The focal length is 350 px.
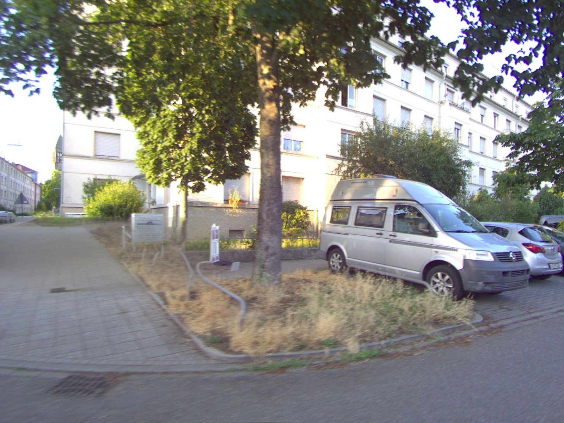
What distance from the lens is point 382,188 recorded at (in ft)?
26.9

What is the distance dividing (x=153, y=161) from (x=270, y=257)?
699cm

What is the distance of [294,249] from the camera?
12.0 metres

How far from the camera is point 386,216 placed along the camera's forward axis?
800 centimetres

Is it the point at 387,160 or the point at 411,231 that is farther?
the point at 387,160

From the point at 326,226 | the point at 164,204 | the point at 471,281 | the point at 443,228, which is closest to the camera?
the point at 471,281

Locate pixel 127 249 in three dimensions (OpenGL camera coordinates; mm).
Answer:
(-4143, -961, -9056)

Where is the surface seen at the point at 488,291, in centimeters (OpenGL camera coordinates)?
(426, -158, -738)

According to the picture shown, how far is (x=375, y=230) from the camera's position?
8.10m

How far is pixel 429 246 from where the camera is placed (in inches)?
272

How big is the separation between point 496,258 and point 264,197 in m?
4.27

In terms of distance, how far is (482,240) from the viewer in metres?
6.50

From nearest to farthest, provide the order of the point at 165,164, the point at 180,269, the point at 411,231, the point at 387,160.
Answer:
the point at 411,231, the point at 180,269, the point at 165,164, the point at 387,160

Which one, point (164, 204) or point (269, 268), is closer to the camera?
point (269, 268)

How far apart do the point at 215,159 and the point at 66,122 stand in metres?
14.9

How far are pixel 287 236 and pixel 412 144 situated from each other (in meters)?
7.12

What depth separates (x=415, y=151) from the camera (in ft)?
55.7

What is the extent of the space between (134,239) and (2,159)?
302 feet

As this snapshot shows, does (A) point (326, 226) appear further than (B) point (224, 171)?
No

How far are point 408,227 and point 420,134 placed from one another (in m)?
12.0

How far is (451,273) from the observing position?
6.59m

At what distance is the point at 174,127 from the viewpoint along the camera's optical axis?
10.8 metres

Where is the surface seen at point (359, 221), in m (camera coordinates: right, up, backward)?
(1.90, -0.25, -8.69)
